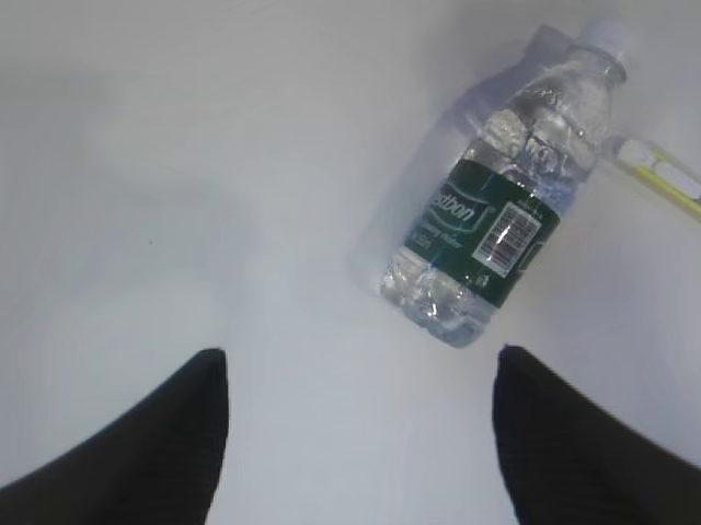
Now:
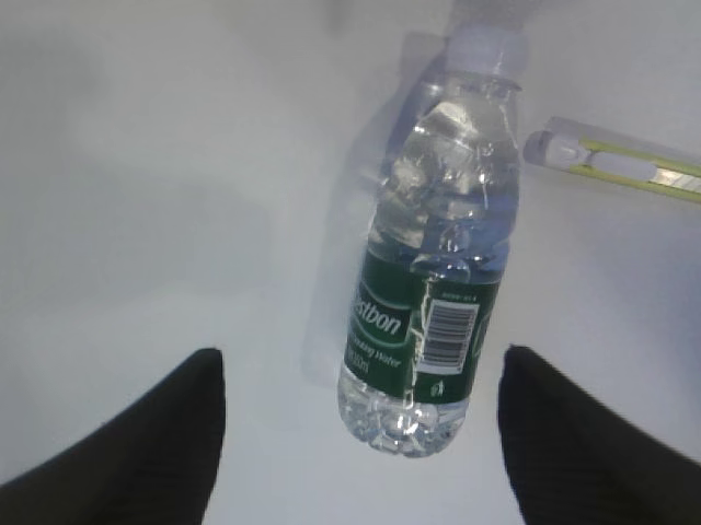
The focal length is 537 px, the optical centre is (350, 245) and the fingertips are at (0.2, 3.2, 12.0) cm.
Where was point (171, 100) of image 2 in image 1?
out of view
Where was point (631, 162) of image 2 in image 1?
[686, 179]
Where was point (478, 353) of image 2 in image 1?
[520, 272]
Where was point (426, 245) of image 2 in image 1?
[519, 159]
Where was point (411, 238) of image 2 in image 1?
[508, 151]
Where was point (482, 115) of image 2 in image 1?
[594, 84]
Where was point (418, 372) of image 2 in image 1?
[473, 258]
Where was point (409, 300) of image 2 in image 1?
[489, 196]
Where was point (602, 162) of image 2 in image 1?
[663, 171]
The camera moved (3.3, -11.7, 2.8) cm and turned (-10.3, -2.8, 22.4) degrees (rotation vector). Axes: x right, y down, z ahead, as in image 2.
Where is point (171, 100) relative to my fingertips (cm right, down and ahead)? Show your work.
Same point in image 1: out of view, so can't triangulate
Estimated depth ≈ 27.1 cm
Right of the camera = (x − centre x) × depth ÷ focal length = (171 − 350) × 27.1 ÷ 537 = -9.0 cm
Down from the camera = (y − centre y) × depth ÷ focal length = (100 − 245) × 27.1 ÷ 537 = -7.3 cm
Offset = (right, down, depth) − fingertips = (-9.0, -7.3, 27.1) − (0.2, 3.2, 12.0) = (-9.2, -10.5, 15.1) cm
Between the fingers? no
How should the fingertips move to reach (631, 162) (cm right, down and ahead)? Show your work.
Same point in image 1: (686, 179)
Lens distortion: small
Corrected for the turn = (686, 179) rotated by (10.3, 2.8, -22.4) degrees = (670, -67)
Disparity in y = -67 − 162 = -229 px
Pixels from centre = -67 − 245 = -312 px
Depth = (focal length × move down − pixels from centre × move ahead) ÷ disparity = (537 × (-11.7) − (-312) × 2.8) ÷ (-229) = (-6282.9 − (-873.6)) ÷ (-229) = -5409.3 ÷ (-229) = 23.6 cm
Right of the camera ≈ 12.2 cm
Down from the camera ≈ -3.6 cm
Offset = (right, down, depth) − fingertips = (12.2, -3.6, 23.6) − (0.2, 3.2, 12.0) = (12.0, -6.8, 11.6) cm
Between the fingers? no
